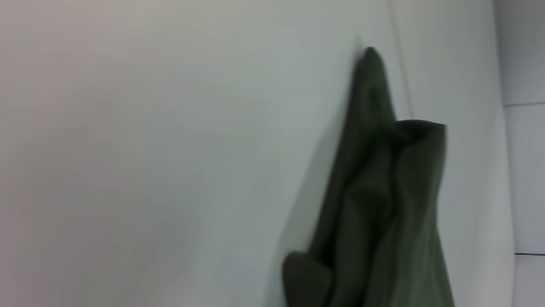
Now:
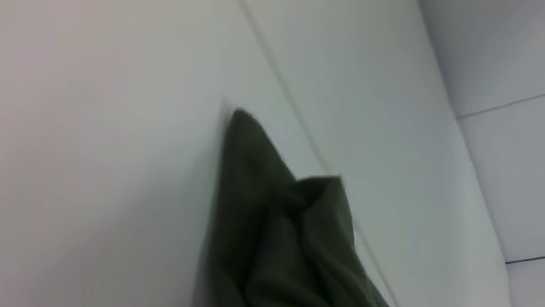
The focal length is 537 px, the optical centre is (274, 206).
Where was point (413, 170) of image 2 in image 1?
[465, 143]
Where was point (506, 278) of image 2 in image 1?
[513, 266]
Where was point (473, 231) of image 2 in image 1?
[496, 215]
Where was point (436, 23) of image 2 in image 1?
[506, 10]
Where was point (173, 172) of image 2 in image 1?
[323, 88]
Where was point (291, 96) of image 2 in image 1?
[397, 48]
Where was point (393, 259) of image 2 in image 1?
[439, 216]
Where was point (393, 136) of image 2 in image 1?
[456, 107]
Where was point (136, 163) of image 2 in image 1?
[305, 73]
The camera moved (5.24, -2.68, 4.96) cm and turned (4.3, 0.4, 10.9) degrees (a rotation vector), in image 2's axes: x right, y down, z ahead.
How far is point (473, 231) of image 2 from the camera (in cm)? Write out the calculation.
Match in image 1: (496, 215)
Lens distortion: small
Without the rotation = (496, 215) rotated by (-4.3, -0.4, -10.9) degrees = (493, 213)
Parallax in x = 493 − 473 = 20 px
Pixels from centre = 493 − 274 = 219 px
Depth = (focal length × move right − pixels from centre × move ahead) / parallax = (537 × 5.24 − 219 × 4.96) / 20 = (2813.88 − 1086.24) / 20 = 1727.64 / 20 = 86.4 cm
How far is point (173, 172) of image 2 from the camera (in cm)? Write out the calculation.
Match in image 1: (323, 88)
Lens distortion: small
Without the rotation = (323, 88) rotated by (-4.3, -0.4, -10.9) degrees = (300, 123)
Parallax in x = 300 − 173 = 127 px
Pixels from centre = 300 − 274 = 26 px
Depth = (focal length × move right − pixels from centre × move ahead) / parallax = (537 × 5.24 − 26 × 4.96) / 127 = (2813.88 − 128.96) / 127 = 2684.92 / 127 = 21.1 cm
